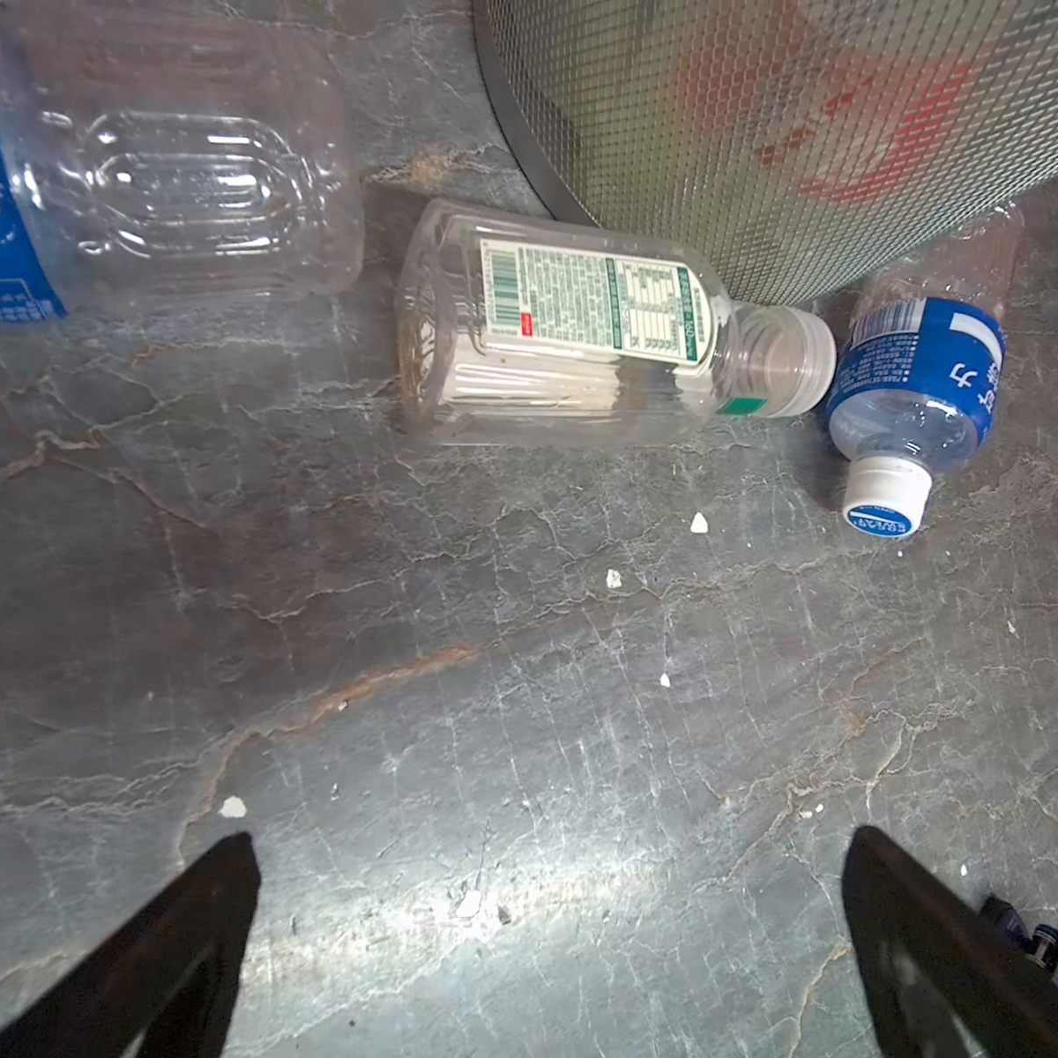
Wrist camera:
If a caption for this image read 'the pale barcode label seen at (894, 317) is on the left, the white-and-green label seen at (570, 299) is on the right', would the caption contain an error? yes
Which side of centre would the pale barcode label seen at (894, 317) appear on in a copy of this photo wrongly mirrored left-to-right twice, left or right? right
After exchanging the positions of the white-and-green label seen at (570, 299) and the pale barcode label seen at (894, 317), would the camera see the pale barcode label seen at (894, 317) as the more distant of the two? no
